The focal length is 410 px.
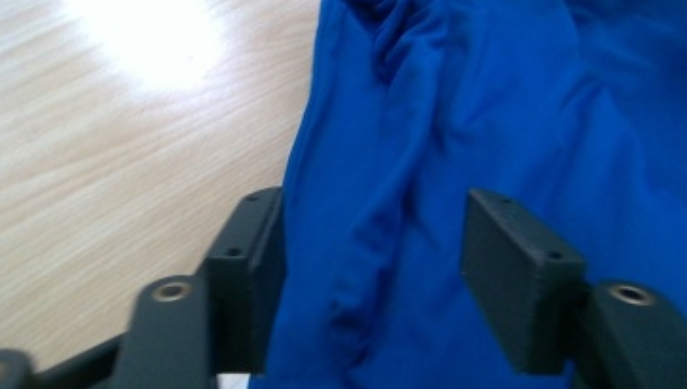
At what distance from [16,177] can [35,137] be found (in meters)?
0.023

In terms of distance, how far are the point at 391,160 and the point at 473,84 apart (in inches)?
2.05

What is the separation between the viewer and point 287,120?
0.601 feet

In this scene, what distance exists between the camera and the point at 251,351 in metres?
0.074

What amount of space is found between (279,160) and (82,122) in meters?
0.101

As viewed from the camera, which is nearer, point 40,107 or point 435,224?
point 435,224

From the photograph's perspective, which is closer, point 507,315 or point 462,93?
point 507,315

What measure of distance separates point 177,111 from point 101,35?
85 mm

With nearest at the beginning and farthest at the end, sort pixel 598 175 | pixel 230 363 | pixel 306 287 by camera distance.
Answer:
pixel 230 363, pixel 306 287, pixel 598 175

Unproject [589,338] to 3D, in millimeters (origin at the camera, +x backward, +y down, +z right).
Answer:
(-64, 22, 38)

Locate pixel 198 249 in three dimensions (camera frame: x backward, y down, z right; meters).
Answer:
(-0.152, 0.020, -0.054)

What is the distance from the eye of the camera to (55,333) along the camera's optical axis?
0.458 feet

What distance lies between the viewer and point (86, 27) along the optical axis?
233 millimetres

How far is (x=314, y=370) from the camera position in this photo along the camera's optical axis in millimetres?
127

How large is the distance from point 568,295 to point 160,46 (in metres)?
0.223

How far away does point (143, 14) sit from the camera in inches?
9.30

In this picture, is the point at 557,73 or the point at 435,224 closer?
the point at 435,224

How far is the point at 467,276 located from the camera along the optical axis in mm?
98

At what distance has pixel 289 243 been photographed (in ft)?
0.487

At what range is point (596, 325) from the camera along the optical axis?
6.3 centimetres

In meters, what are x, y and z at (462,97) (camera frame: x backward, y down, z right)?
(-0.173, -0.041, 0.050)

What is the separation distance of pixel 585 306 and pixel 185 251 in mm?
130

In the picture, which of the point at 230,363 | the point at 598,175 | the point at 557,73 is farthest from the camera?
the point at 557,73
